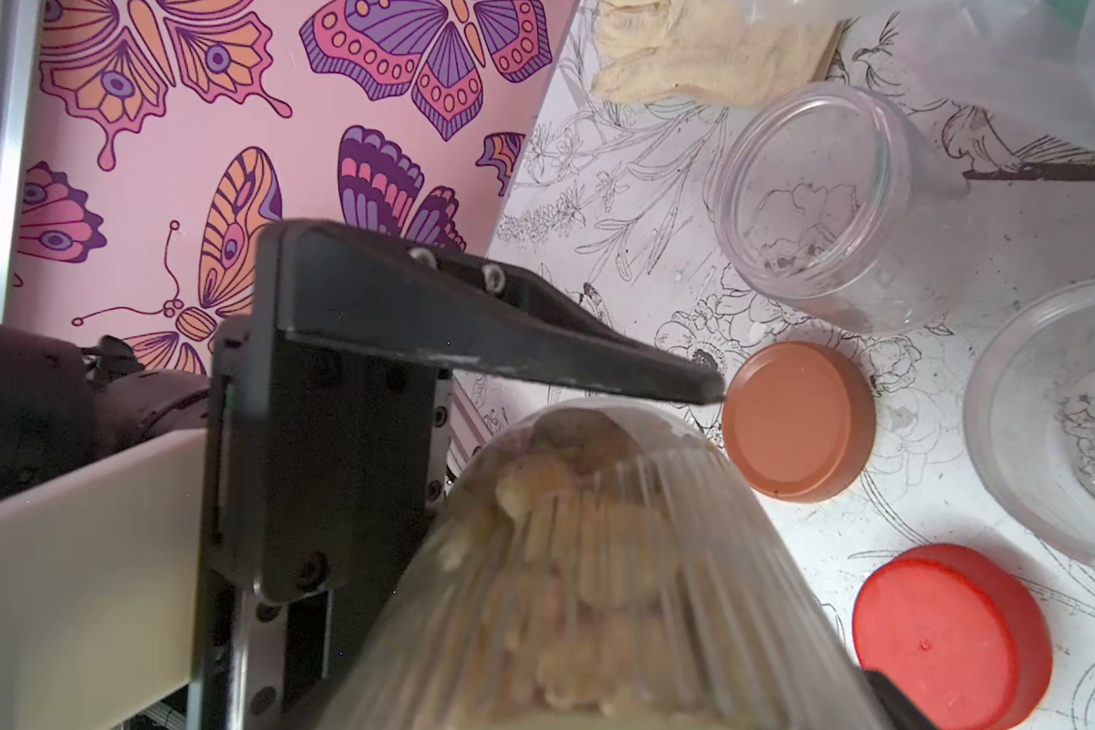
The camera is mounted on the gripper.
Question: On screen, must the emptied jar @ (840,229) move down or up to reach the red lid @ (949,624)?
Answer: down

Question: For moving the emptied jar to the brown lid @ (799,419), state the direction in the image: up or down.
Answer: down

Question: Tell me: right or left, which way does the brown lid @ (799,419) have to move to be centred across the width of the photo?
Answer: left

